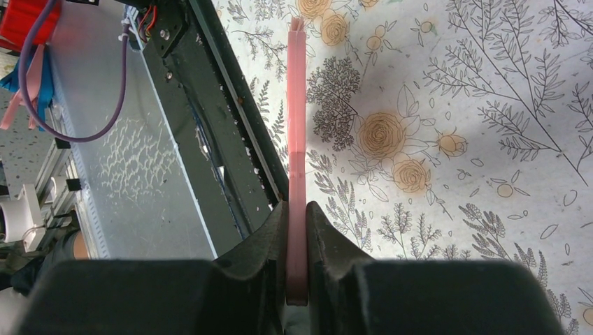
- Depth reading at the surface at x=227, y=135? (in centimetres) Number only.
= 36.7
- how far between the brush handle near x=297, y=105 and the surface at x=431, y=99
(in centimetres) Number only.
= 12.7
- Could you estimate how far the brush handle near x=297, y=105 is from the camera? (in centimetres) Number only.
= 15.5
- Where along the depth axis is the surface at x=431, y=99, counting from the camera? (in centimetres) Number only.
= 22.9
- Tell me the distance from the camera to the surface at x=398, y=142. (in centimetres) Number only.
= 24.6
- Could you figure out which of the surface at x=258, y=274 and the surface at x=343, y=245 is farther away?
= surface at x=343, y=245
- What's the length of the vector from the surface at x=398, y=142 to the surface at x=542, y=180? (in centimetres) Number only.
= 9.7
